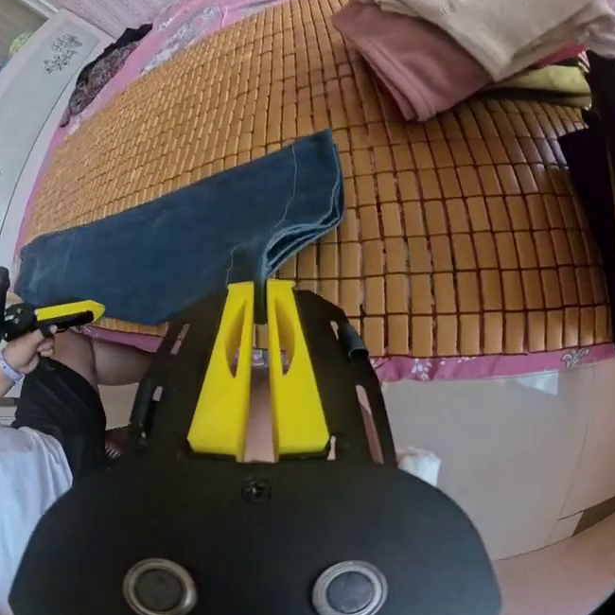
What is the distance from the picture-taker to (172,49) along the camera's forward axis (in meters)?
0.47

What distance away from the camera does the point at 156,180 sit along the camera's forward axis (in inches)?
14.49

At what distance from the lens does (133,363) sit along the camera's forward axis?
0.58 meters

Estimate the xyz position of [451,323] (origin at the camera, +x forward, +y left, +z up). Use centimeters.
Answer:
(21.7, -12.6, -1.5)

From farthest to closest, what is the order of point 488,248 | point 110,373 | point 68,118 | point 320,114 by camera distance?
point 68,118
point 110,373
point 320,114
point 488,248

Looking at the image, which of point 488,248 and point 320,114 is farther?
point 320,114

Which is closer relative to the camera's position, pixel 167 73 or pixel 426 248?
pixel 426 248

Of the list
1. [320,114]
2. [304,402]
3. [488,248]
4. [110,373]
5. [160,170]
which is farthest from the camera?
[110,373]

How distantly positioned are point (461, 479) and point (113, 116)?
139.0 cm

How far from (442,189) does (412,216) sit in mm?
43

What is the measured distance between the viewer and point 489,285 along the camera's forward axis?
0.685 feet

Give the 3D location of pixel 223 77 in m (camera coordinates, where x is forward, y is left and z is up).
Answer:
(0.361, 0.140, 0.431)

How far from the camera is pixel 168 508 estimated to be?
0.04m

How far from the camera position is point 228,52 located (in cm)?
37.1

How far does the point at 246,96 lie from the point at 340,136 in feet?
0.67

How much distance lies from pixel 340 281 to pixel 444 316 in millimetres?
100

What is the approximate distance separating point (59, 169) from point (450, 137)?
1.18 metres

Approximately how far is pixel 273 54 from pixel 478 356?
527mm

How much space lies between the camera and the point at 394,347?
0.758 ft

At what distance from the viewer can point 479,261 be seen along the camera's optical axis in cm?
21.4

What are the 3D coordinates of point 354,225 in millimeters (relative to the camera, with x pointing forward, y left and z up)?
(254, -48, 79)

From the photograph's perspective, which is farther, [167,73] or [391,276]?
[167,73]

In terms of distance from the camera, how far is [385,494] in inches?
1.91
